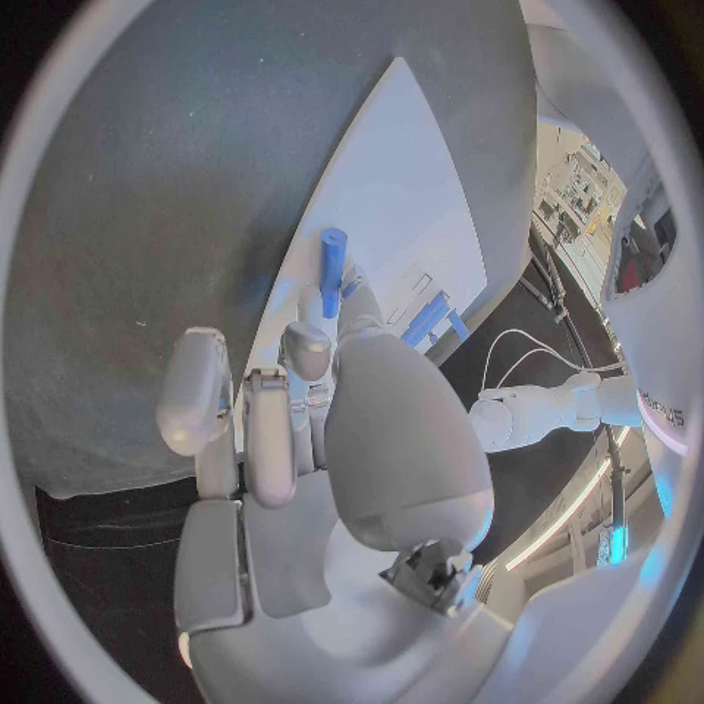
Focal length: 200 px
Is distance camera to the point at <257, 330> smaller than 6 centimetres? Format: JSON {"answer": false}
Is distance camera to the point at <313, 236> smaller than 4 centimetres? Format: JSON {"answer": false}
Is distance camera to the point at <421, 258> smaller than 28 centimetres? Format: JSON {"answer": true}
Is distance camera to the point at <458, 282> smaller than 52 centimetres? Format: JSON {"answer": true}
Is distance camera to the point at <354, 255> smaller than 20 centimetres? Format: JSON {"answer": true}
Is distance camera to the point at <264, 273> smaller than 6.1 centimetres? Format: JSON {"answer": false}
